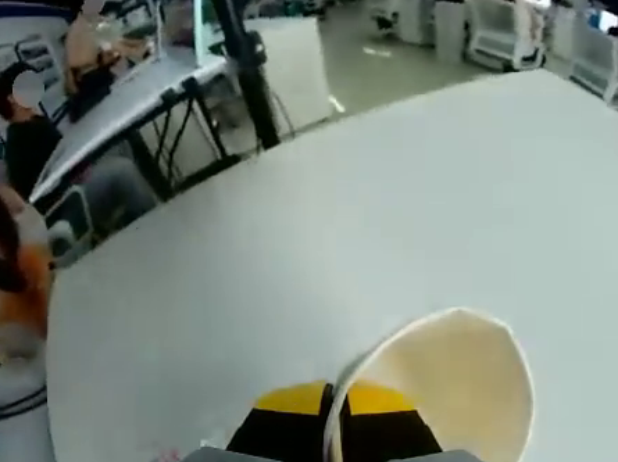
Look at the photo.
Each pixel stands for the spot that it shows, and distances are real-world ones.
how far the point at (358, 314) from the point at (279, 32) 1.65 meters
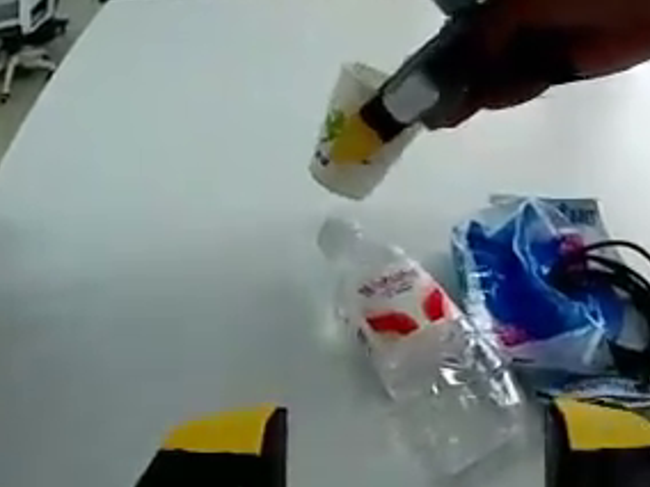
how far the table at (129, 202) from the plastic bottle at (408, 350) 0.27 meters
